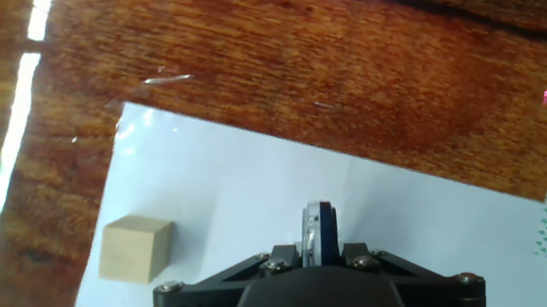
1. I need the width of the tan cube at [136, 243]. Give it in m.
The tan cube at [136, 243]: about 0.039 m.
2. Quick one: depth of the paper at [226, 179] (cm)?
The paper at [226, 179] sits about 29.3 cm away.
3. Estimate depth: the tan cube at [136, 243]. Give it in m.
The depth is 0.264 m.
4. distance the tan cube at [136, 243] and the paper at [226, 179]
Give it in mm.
They're about 63 mm apart.
